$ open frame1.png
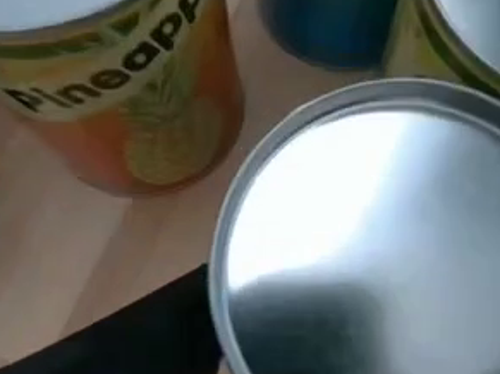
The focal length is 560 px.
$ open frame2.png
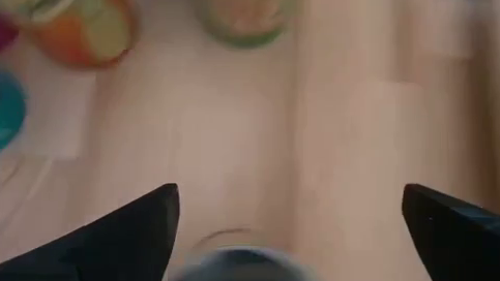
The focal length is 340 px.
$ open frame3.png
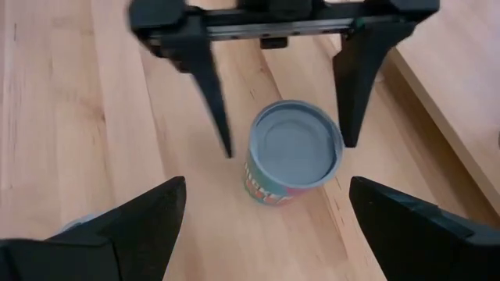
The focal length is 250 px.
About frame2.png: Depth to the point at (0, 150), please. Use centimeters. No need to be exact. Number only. 21
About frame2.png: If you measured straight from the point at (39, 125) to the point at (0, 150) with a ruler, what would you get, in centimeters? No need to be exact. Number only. 3
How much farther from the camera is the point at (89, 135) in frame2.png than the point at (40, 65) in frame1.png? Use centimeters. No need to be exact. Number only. 10
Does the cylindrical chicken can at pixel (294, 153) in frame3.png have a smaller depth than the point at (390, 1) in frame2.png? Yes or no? Yes.
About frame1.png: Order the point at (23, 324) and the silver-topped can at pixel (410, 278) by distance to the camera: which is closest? silver-topped can at pixel (410, 278)
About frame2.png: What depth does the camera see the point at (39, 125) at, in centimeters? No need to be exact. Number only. 22
